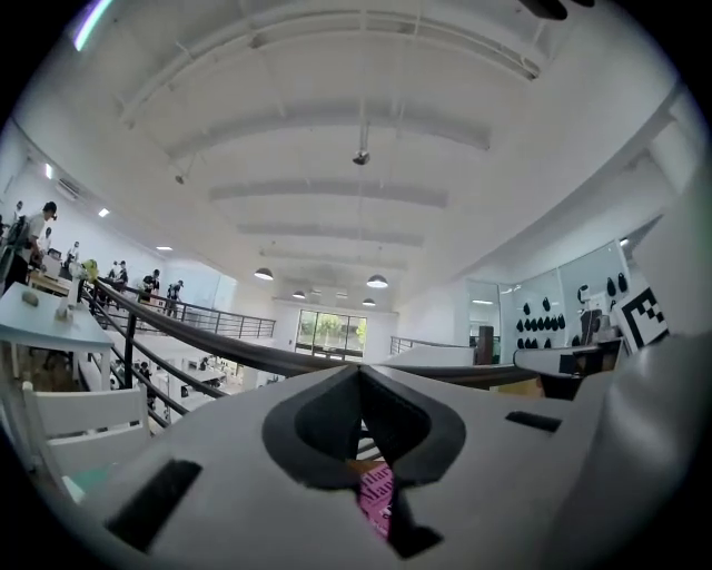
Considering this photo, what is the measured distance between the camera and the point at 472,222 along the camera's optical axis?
2.244m

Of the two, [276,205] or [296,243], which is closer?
[276,205]

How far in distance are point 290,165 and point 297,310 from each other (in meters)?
4.884

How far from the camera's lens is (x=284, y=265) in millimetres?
5628

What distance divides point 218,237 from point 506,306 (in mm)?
7366

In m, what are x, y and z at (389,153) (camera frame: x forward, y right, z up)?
(2.206, 0.539, 2.031)

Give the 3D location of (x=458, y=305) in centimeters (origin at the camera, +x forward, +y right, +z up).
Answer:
(302.6, 206.5, -44.9)

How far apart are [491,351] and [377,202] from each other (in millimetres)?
3266

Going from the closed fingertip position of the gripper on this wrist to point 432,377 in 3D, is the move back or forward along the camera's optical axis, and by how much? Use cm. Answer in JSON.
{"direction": "forward", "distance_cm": 36.3}

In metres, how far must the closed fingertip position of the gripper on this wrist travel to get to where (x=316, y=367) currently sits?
0.449

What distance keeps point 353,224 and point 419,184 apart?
70.39 inches

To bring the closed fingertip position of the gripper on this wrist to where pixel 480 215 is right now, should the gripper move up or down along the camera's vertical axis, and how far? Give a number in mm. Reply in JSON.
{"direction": "up", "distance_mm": 1049}

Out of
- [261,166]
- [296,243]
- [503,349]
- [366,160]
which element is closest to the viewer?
[366,160]

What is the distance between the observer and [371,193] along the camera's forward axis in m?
3.090

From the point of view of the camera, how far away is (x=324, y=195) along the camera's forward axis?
3192 millimetres

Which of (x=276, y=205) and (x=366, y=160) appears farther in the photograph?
(x=276, y=205)

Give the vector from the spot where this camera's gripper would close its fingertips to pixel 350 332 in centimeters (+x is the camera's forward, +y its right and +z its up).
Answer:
(580.2, -16.6, -172.6)

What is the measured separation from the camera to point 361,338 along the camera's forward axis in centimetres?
582.7

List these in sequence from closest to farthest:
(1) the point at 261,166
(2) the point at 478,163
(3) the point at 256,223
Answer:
(2) the point at 478,163 < (1) the point at 261,166 < (3) the point at 256,223

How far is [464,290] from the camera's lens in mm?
3081

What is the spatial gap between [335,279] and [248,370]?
4076 mm

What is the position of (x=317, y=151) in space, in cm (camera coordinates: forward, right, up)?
(230.3, -61.7, 215.1)

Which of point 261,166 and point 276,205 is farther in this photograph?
point 276,205

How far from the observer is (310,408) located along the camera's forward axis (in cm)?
6.3

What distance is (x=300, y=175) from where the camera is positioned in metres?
2.777

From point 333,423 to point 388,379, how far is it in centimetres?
3.9

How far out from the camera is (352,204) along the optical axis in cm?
339.3
